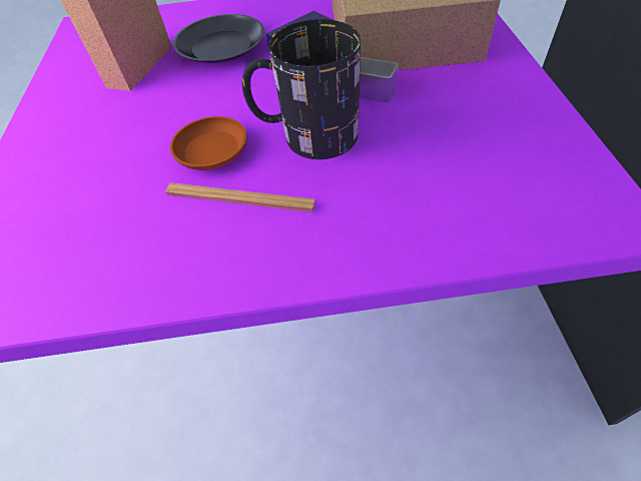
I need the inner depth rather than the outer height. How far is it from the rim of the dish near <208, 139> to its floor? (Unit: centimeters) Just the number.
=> 1.4
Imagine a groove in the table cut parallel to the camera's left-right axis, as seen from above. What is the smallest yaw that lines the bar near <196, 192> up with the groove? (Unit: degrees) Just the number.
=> 12
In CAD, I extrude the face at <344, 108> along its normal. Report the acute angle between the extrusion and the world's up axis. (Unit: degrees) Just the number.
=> 89
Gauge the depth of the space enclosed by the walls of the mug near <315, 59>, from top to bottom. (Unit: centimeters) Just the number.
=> 12.3
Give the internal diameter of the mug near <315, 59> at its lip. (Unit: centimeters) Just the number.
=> 9.6
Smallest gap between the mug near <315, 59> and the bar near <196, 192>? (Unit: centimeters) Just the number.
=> 7.1
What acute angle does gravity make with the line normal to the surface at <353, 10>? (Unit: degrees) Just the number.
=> 2
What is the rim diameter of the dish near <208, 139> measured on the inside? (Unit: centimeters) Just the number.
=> 9.0
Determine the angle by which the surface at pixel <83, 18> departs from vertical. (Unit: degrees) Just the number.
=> 0
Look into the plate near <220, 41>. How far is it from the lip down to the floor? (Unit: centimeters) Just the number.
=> 1.6
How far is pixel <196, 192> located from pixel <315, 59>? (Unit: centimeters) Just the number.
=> 21.7
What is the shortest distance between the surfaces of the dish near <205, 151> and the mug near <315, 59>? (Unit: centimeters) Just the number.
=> 2.4
